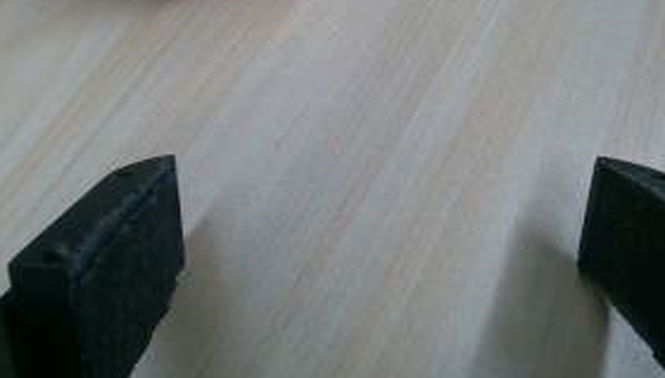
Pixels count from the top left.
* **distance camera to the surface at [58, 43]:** 13 centimetres
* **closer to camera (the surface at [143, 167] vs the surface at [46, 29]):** the surface at [143, 167]
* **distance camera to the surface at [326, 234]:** 11 centimetres
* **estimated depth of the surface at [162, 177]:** 8 centimetres
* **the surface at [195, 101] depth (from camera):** 12 centimetres
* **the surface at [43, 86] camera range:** 12 centimetres
